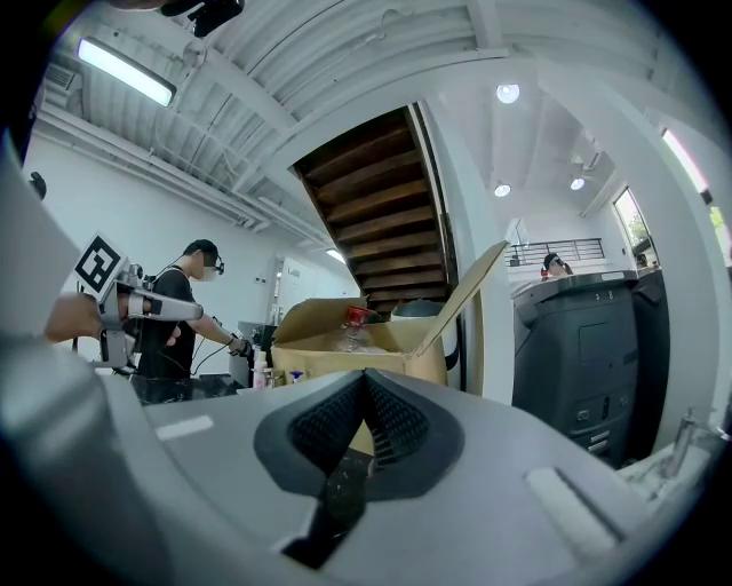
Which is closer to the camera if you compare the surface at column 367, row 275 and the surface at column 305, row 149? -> the surface at column 305, row 149
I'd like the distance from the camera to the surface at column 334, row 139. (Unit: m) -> 1.33 m
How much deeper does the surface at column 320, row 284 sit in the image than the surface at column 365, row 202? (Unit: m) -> 1.94 m
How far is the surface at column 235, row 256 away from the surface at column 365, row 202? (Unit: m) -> 2.01 m
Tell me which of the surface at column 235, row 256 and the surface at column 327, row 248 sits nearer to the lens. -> the surface at column 235, row 256
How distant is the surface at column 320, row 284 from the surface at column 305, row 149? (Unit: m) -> 2.70 m
